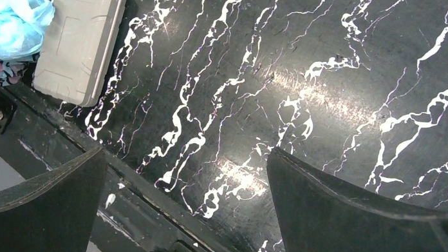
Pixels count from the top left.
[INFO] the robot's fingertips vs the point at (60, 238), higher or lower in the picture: higher
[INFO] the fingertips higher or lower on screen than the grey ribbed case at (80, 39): lower
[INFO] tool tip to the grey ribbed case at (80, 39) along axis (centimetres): 30
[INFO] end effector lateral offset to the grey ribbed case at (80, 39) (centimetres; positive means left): 17
